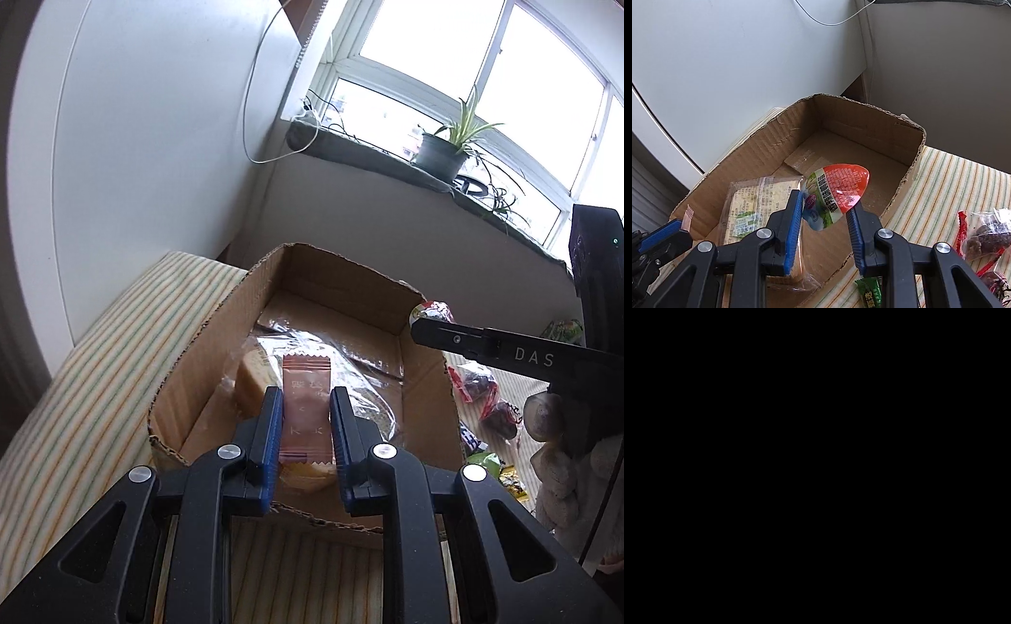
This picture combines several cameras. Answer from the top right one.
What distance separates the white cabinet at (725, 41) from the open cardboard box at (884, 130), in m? 0.287 m
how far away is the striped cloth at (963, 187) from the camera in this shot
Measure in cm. 17.7 cm
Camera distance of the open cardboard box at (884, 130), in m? 0.209 m
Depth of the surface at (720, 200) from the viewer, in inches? 8.6 in
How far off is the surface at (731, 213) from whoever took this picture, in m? 0.177 m
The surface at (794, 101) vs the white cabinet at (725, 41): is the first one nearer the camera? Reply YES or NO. NO
